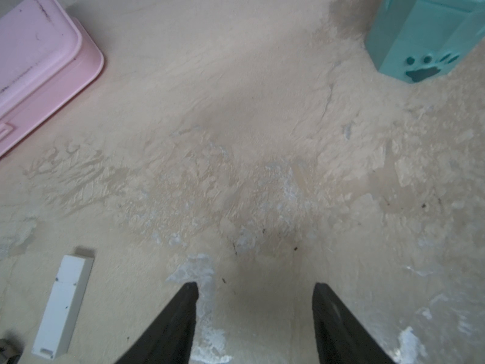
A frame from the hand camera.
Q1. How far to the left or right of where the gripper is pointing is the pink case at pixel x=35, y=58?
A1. 6.9 in to the left

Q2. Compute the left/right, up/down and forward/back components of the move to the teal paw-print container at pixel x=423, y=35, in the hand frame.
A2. 3.7 in to the right, then 4.1 in up, then 2.9 in forward

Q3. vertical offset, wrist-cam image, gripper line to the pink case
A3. 3.8 in up

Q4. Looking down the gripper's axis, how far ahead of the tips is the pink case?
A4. 4.7 in

